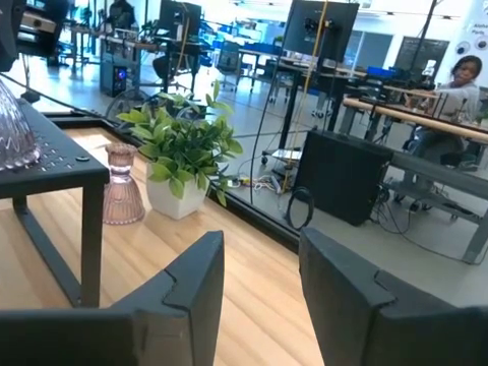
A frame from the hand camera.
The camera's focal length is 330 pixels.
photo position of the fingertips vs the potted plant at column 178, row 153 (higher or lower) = lower
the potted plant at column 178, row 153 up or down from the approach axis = down
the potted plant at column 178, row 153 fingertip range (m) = 0.312
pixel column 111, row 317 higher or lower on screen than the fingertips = lower
